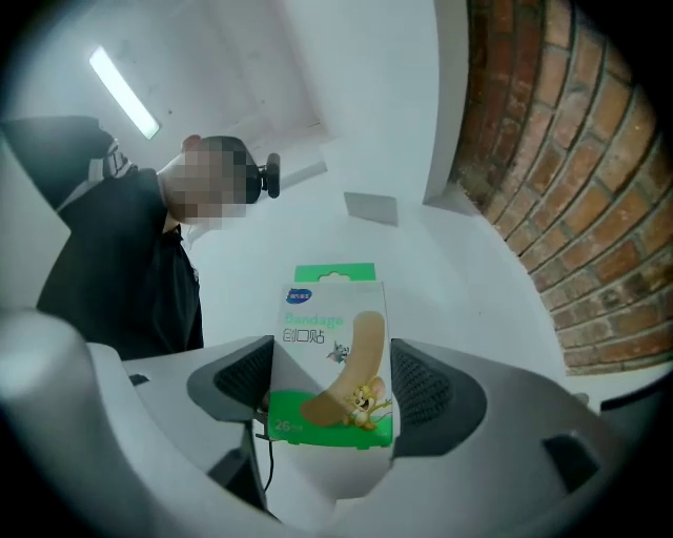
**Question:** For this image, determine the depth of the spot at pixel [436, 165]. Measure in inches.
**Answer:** Approximately 14.0 inches.

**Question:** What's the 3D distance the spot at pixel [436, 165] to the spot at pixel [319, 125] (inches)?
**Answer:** Approximately 63.0 inches.

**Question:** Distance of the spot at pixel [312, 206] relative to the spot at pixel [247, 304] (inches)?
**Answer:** Approximately 24.0 inches.

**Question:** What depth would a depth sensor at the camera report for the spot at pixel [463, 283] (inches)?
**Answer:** Approximately 13.7 inches.

